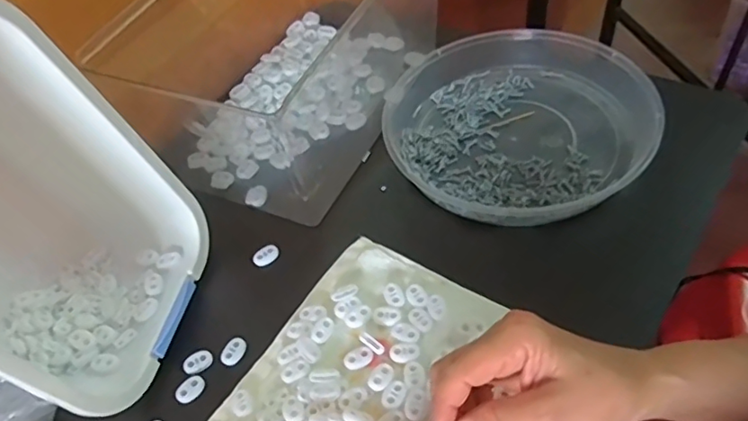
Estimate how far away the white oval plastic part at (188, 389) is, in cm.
42.5
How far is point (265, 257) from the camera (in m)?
0.482
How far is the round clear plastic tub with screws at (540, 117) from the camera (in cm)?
51.5
